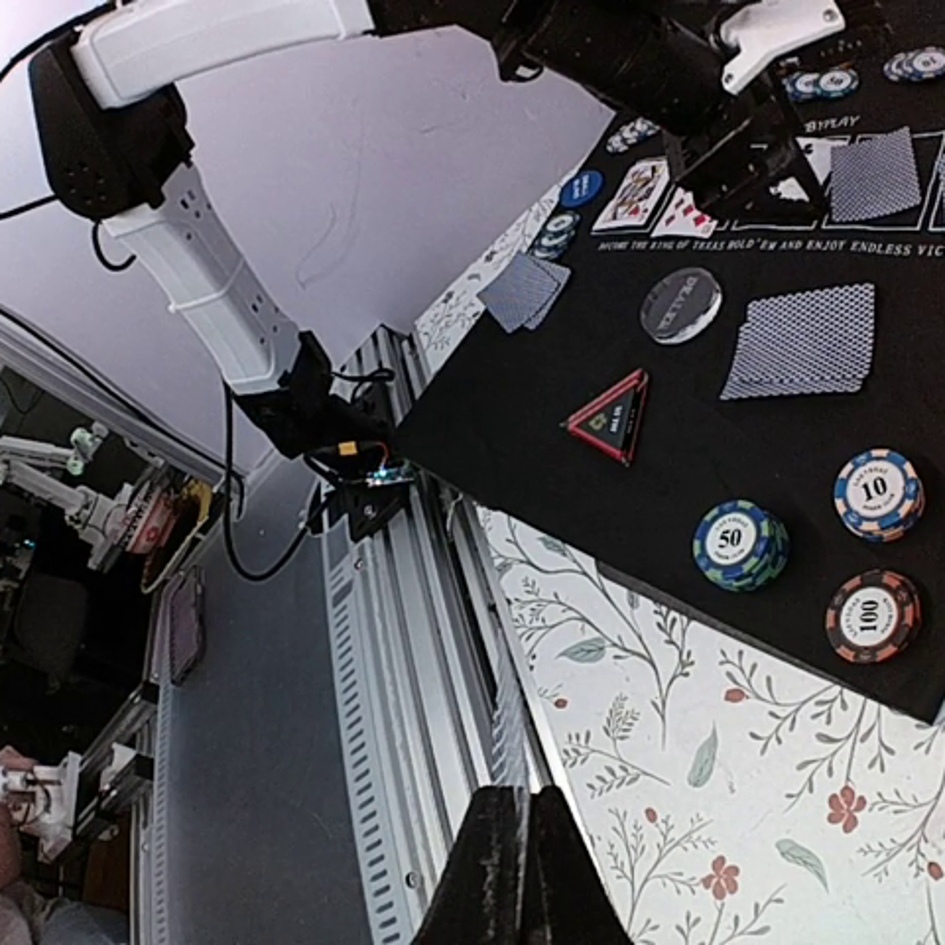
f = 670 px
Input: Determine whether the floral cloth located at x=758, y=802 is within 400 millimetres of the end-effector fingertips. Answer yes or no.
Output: Yes
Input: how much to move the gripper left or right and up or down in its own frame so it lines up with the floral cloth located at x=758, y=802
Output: 107 millimetres right, 153 millimetres down
